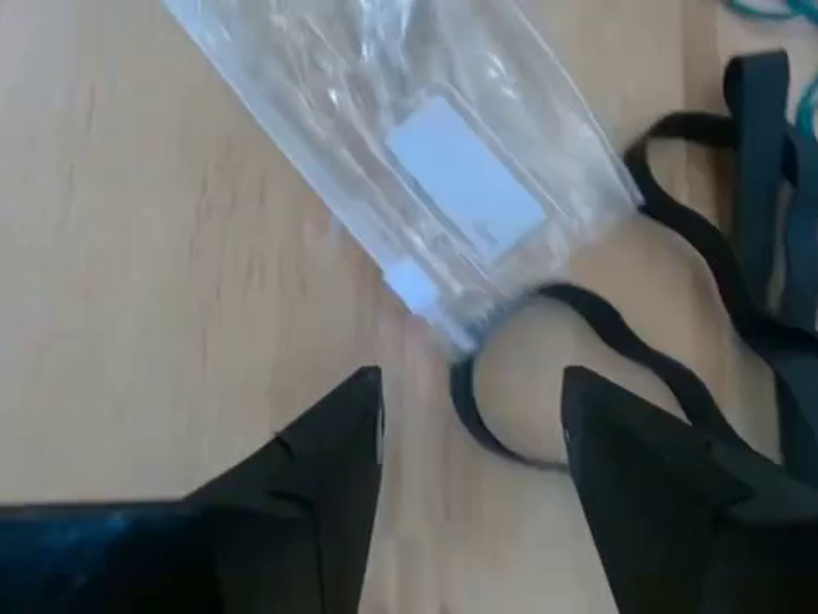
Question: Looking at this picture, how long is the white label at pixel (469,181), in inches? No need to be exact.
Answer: 2in, roughly.

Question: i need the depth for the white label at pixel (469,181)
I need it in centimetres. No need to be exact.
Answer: Approximately 18cm.

